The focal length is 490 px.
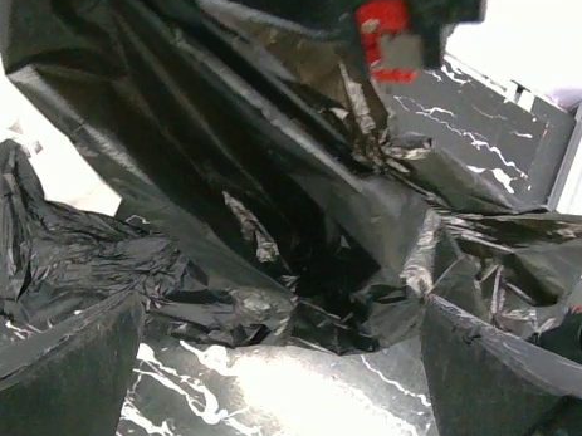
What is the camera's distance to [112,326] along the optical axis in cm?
12.1

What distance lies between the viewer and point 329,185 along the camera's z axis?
15.3cm

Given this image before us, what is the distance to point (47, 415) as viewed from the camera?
8.8cm

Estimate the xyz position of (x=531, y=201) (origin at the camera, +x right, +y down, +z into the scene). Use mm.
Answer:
(259, -17, 533)

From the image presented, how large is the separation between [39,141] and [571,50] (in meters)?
0.55

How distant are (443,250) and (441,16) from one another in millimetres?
105

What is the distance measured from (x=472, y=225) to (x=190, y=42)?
0.11m

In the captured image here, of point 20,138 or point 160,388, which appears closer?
point 20,138

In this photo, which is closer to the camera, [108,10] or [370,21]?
[370,21]

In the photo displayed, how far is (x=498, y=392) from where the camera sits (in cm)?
9.2

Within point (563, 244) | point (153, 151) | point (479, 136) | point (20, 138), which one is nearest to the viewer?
point (153, 151)

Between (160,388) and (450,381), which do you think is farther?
(160,388)

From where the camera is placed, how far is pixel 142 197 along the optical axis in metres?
0.15

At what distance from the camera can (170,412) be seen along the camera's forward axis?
0.39m

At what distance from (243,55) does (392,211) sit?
0.217 ft

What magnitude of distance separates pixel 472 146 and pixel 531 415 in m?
0.49

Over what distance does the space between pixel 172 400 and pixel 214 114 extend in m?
0.32

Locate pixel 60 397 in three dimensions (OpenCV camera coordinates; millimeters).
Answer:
(-45, 35, 93)

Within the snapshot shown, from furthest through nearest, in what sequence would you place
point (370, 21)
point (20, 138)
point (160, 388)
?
point (160, 388)
point (20, 138)
point (370, 21)

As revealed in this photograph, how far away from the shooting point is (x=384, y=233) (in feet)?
0.51

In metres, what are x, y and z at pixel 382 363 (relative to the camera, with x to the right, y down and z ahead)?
(0.084, 0.133, 0.442)

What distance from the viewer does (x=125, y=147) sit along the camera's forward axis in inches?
5.57

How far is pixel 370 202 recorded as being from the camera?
0.500 ft
